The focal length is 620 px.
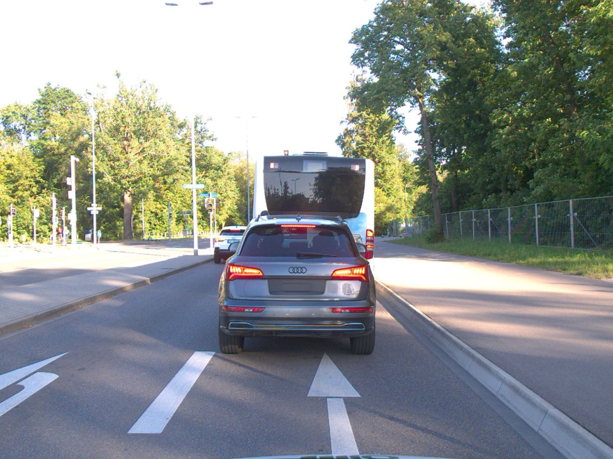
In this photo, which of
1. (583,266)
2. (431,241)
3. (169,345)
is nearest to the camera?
(169,345)

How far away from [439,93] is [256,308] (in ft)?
116

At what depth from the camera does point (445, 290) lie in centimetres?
1294

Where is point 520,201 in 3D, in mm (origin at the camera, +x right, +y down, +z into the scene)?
(11747, -1452, 33771)

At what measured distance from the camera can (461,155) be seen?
4764 centimetres

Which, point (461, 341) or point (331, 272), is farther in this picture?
point (461, 341)

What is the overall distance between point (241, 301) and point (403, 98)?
3520cm

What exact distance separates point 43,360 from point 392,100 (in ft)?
108

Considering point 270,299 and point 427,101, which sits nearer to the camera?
point 270,299

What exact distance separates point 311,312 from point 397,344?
1.89 meters

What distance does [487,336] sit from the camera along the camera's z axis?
7.71 meters

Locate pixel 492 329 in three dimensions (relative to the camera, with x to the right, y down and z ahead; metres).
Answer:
(2.46, 1.26, 8.13)

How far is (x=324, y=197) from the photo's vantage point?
12.6 m

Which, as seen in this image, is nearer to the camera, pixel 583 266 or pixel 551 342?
pixel 551 342

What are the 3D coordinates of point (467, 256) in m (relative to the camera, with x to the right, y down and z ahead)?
(6.39, 1.04, 24.39)

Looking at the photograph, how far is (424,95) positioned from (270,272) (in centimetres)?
3303

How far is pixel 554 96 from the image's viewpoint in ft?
92.3

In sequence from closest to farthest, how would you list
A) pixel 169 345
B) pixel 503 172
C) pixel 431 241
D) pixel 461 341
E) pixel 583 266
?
1. pixel 461 341
2. pixel 169 345
3. pixel 583 266
4. pixel 503 172
5. pixel 431 241

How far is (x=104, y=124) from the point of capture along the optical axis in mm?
68818

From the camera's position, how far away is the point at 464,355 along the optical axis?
7132mm

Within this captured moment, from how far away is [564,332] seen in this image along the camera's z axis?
25.3ft

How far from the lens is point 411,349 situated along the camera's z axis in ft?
26.0

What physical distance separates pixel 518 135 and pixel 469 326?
929 inches
